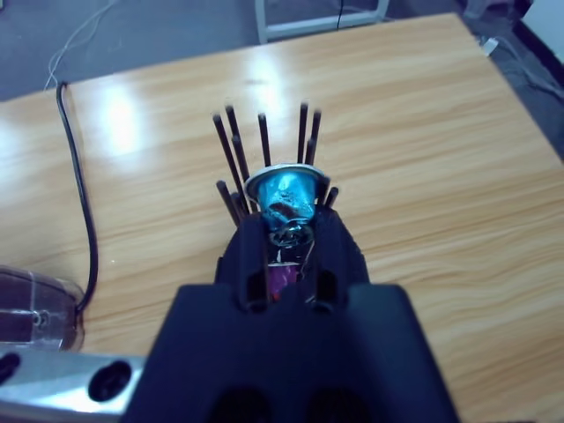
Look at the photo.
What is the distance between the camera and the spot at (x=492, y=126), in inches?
14 in
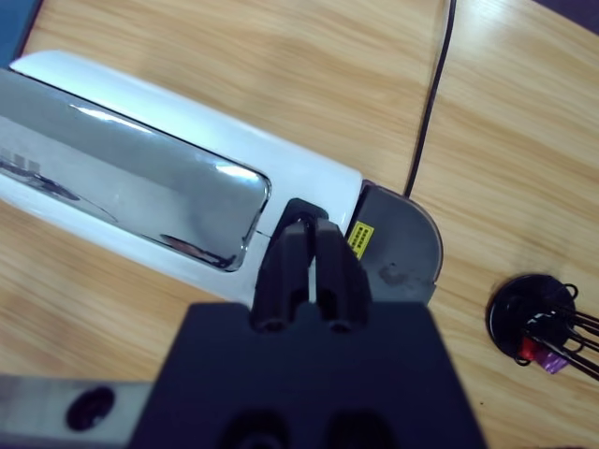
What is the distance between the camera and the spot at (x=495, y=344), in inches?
14 in
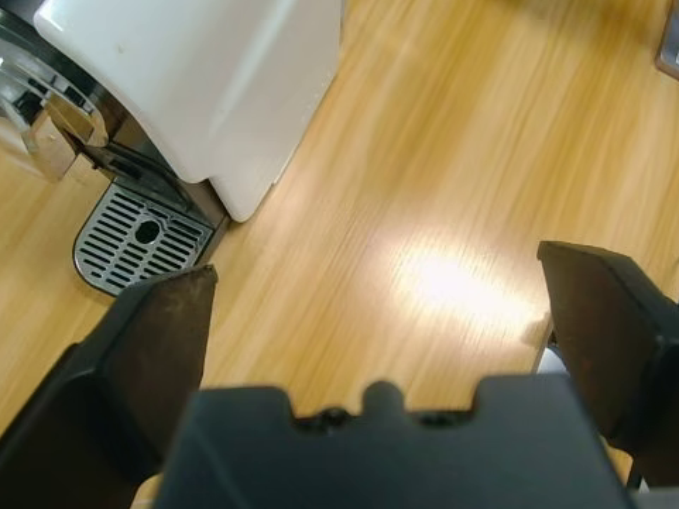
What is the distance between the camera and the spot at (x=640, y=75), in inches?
17 in
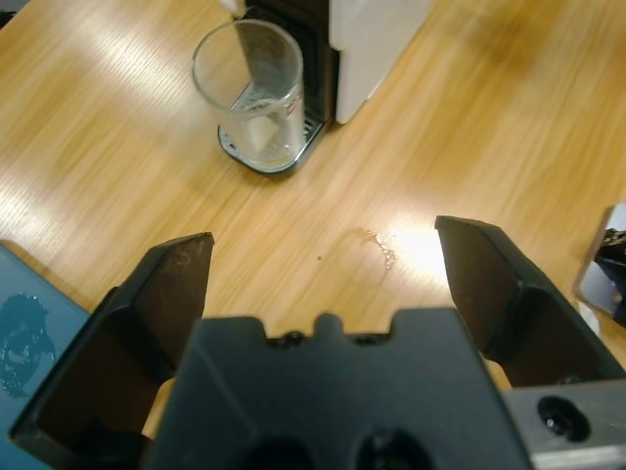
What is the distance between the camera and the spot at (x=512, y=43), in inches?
13 in
